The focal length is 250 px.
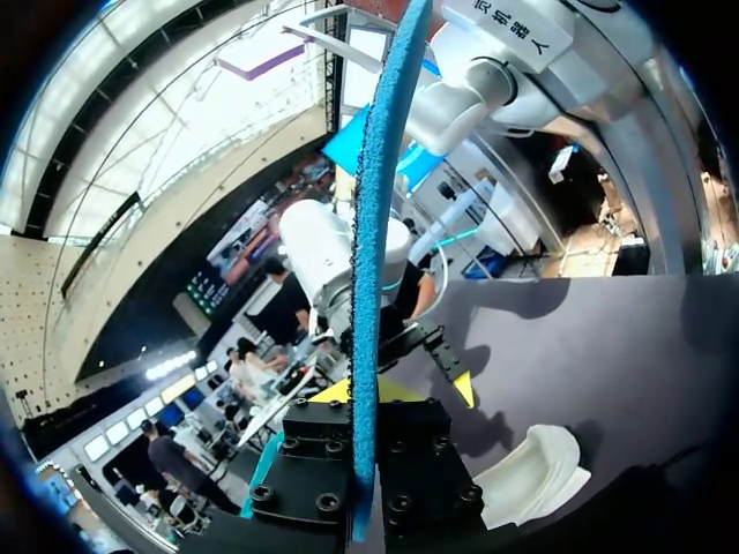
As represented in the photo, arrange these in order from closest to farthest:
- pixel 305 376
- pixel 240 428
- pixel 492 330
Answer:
pixel 492 330, pixel 305 376, pixel 240 428

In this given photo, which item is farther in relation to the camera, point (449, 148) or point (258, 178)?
point (258, 178)

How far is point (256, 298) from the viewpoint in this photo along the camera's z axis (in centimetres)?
585.6

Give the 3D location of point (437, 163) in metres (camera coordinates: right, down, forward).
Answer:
(0.451, -0.772, 1.400)

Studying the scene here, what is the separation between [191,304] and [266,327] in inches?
87.42

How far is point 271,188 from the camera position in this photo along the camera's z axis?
5797 millimetres

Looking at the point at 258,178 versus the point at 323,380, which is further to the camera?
the point at 258,178

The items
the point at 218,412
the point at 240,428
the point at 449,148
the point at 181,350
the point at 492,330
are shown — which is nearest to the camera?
the point at 449,148

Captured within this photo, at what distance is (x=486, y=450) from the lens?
0.941ft

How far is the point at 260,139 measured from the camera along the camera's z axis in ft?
15.518

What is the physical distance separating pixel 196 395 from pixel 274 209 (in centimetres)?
521.4

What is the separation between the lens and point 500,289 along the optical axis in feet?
2.099

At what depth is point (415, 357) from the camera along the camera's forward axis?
30.00 inches

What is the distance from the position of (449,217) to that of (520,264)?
0.875 meters

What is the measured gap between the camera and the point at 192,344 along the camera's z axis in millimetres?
5238

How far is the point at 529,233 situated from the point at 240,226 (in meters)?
6.215

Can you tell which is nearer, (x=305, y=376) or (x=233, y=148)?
(x=305, y=376)

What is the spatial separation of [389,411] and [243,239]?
6.602 meters

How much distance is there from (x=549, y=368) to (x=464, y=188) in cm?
349.6

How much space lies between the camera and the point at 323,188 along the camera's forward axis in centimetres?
619.0

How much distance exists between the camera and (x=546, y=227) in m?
1.505

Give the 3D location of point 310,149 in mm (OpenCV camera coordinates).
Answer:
(-1571, -3663, 5876)

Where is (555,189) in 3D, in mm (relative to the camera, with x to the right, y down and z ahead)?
(1550, -764, 1455)
